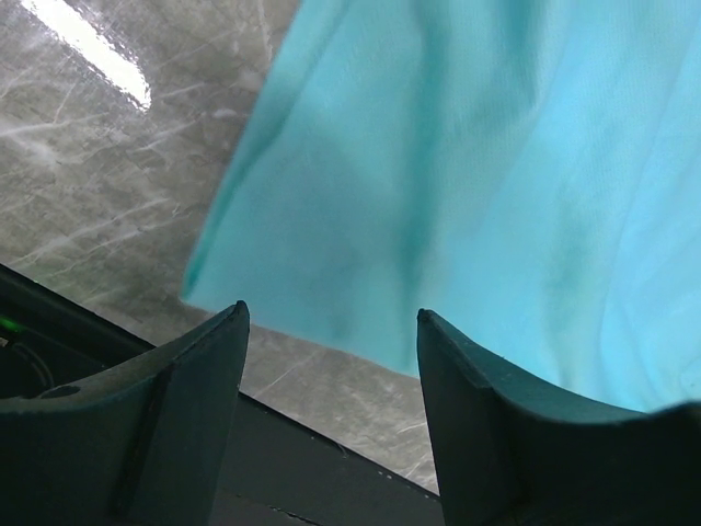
How far ahead along the tool axis is the cloth at pixel <483, 163> from the TCP? (Unit: millimeters)
Answer:
85
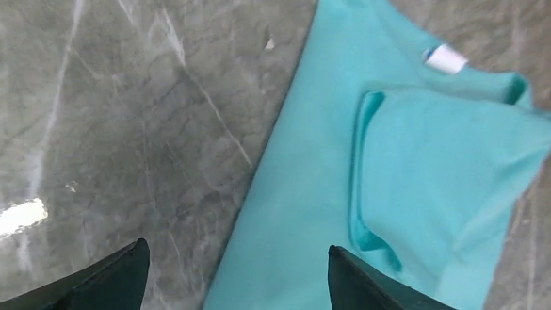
How far ahead along the tool axis is the small white neck label at pixel <445, 59> from the TCP? (Unit: millimeters)
Answer:
177
